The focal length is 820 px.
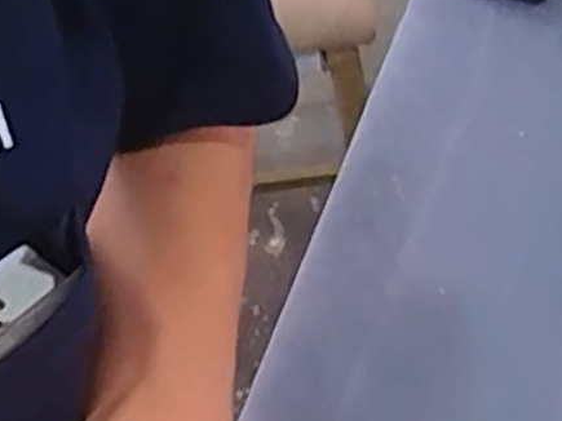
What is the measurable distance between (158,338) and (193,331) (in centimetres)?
1.5

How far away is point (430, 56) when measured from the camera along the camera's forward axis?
2.677 ft

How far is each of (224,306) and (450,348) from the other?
36.1 centimetres

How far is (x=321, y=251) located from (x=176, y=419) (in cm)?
44.8

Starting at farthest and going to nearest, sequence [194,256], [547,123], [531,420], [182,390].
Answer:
[547,123] → [531,420] → [194,256] → [182,390]

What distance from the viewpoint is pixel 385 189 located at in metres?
0.734

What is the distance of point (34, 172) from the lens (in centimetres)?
21.6

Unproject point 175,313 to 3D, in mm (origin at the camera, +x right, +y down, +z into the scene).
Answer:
(-35, 35, 296)

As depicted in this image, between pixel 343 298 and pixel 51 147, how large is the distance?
0.478 metres

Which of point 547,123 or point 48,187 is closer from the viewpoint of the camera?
point 48,187

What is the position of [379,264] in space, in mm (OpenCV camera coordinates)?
(83, 45, 685)

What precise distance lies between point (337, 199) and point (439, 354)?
17.6cm

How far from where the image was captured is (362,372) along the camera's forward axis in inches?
25.08

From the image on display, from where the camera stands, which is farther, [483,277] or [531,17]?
[531,17]

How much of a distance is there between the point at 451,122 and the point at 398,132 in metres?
0.051

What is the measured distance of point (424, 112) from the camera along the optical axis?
0.770 m

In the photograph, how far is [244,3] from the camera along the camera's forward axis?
0.321m

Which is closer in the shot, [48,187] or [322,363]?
[48,187]

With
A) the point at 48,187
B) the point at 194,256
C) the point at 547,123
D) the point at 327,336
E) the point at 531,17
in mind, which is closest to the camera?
the point at 48,187

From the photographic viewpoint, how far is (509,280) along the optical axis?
0.657 meters

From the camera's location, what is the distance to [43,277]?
0.741 ft

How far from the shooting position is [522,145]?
0.737 metres

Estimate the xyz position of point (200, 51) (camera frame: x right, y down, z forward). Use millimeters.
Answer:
(-31, -63, 332)
